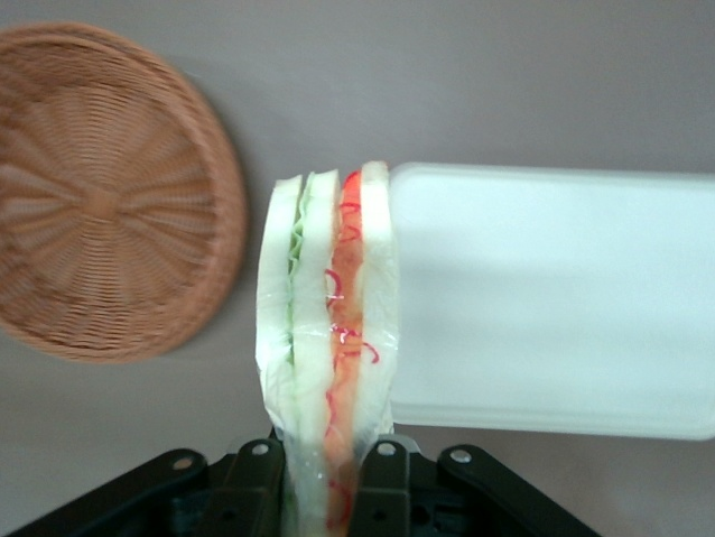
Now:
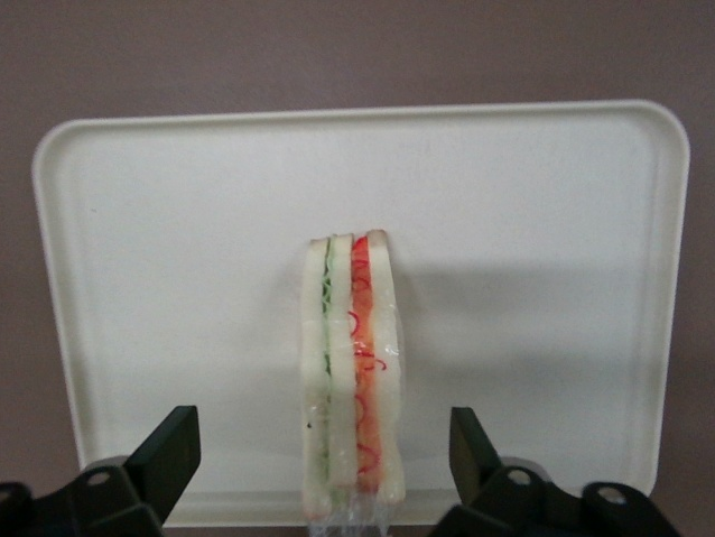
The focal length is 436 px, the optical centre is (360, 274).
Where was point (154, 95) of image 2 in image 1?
[458, 150]
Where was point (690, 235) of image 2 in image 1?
out of view
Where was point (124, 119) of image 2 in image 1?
[438, 163]
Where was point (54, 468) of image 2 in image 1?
hidden
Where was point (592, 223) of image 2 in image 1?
out of view
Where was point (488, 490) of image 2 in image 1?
on the gripper
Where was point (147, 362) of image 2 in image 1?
[423, 316]
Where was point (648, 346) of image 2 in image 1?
out of view
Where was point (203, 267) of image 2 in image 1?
[471, 259]
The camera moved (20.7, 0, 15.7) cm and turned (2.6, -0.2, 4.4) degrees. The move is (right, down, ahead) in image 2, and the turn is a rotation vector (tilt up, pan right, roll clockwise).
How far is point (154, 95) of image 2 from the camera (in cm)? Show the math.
In image 1: (458, 150)
Lens distortion: small
Without the rotation = (458, 150) rotated by (-2.6, 0.2, -4.4) degrees = (449, 164)
Parallax in x = 449 - 154 = 295 px
Pixels from centre = 449 - 360 = 89 px
Depth = (focal length * move right - pixels from centre * move ahead) / parallax = (436 * 20.7 - 89 * 15.7) / 295 = (9025.2 - 1397.3) / 295 = 7627.9 / 295 = 25.9 cm
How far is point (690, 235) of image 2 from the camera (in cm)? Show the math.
In image 1: out of view, so can't triangulate
Estimated depth ≈ 26.1 cm
